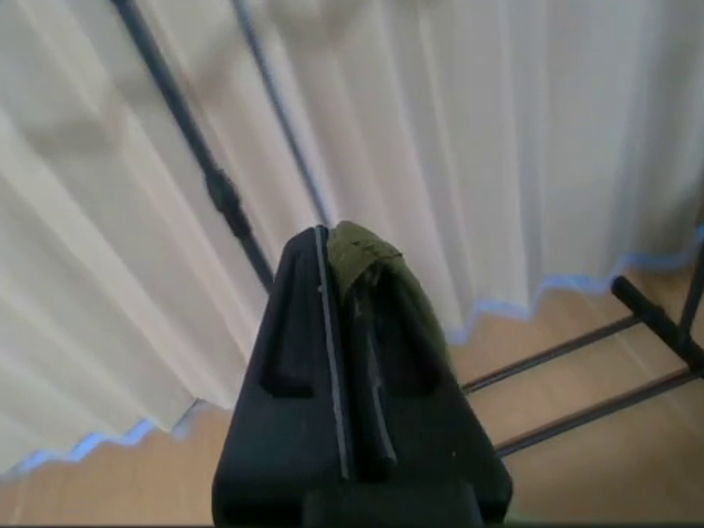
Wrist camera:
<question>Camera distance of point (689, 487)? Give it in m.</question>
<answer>Around 0.991 meters.</answer>
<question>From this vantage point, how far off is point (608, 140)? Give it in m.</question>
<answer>Roughly 1.024 meters.</answer>
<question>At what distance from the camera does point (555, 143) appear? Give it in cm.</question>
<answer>Looks like 104.5 centimeters.</answer>
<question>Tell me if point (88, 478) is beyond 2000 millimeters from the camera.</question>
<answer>no</answer>
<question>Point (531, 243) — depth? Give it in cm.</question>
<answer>The depth is 117.2 centimeters.</answer>
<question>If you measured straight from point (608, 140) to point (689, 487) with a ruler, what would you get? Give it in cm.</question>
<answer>That's roughly 66.3 centimeters.</answer>
